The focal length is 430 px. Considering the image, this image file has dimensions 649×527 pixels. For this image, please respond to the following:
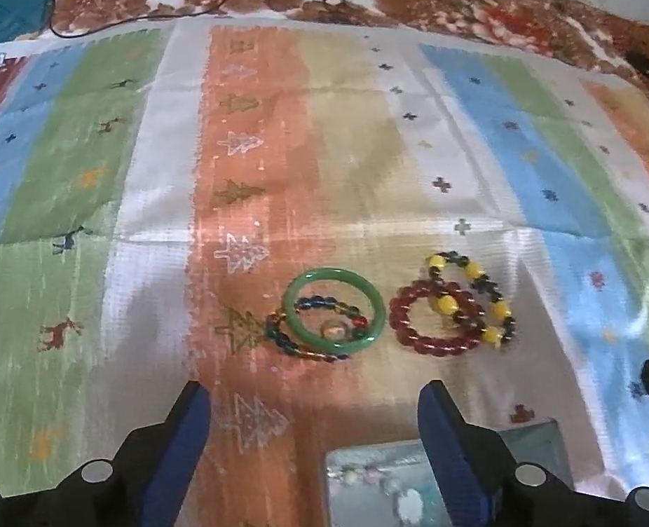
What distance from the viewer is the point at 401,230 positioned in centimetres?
36.1

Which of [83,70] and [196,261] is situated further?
[83,70]

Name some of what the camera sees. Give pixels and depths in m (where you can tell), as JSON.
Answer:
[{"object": "green bangle", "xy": [334, 310]}, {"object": "yellow-and-dark bead bracelet", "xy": [478, 296]}, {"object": "pale bead bracelet", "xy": [404, 506]}, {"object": "multicolour bead bracelet", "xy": [310, 340]}, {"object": "striped cloth", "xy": [61, 243], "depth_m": 0.305}, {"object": "red bead bracelet", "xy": [436, 324]}]

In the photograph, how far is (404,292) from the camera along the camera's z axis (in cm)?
32.7

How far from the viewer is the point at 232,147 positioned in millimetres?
400

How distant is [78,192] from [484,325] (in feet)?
1.19

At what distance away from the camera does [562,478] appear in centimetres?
19.2

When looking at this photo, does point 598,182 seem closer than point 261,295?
No

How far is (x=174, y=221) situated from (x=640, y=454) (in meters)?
0.44

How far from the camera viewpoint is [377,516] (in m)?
0.17

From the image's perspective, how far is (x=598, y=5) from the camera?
820 mm

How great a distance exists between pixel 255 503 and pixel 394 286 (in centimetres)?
18.9

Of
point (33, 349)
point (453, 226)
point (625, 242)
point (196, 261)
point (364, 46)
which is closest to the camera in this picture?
point (33, 349)

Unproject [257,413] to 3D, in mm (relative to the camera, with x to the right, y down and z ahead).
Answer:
(-42, 94, 256)

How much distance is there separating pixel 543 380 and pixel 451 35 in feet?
2.02

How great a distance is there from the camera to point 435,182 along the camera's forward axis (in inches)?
15.89

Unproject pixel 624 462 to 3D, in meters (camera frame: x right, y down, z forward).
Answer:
(0.239, 0.153, 0.253)

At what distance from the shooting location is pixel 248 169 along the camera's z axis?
385 mm
